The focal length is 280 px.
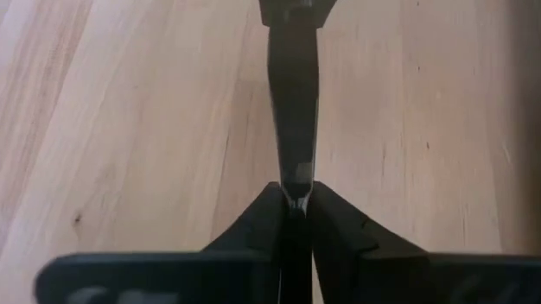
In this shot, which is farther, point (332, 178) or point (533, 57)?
point (533, 57)

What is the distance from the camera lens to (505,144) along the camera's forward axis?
0.489 feet

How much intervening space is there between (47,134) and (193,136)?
7.6 cm

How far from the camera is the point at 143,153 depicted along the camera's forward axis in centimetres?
14.4

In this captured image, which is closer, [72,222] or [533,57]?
[72,222]

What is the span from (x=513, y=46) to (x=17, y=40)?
29.4 cm

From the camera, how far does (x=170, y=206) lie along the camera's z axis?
137 millimetres

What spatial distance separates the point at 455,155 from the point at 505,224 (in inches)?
1.57

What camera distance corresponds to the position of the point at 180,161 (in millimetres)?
144

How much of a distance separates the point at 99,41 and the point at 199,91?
6.9 centimetres

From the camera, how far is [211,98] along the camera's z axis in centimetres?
15.4

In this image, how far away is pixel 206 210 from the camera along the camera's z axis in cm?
13.7

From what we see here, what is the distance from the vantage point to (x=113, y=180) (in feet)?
0.46

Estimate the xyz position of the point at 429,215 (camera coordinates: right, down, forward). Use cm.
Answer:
(7.8, 3.1, 13.8)

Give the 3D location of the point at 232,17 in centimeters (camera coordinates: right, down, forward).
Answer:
(-2.3, -8.2, 17.0)

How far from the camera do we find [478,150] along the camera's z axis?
5.82 inches

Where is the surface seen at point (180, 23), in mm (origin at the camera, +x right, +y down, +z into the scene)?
(-54, -77, 168)

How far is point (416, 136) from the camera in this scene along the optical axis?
0.15 m

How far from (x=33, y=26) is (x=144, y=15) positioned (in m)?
0.07

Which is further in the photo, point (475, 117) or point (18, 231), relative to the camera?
point (475, 117)

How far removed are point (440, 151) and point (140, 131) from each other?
159 mm
